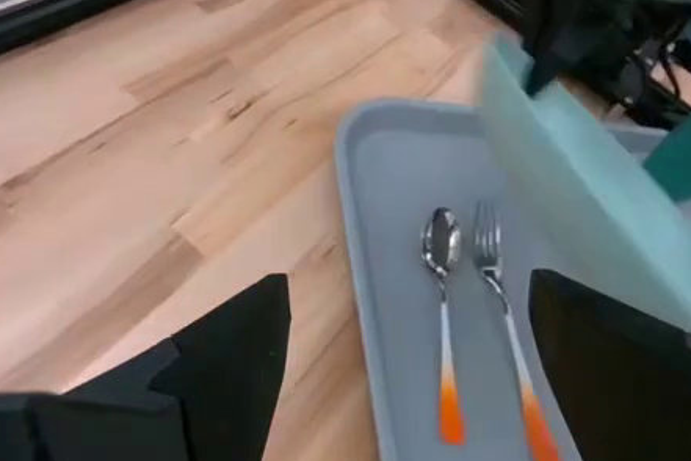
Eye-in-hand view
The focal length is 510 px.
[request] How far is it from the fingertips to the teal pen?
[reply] I'd need a view that shows the teal pen, and this one doesn't.
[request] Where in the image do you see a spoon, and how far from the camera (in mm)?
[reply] (x=441, y=272), 400 mm
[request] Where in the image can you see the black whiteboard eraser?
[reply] This photo doesn't show any black whiteboard eraser.
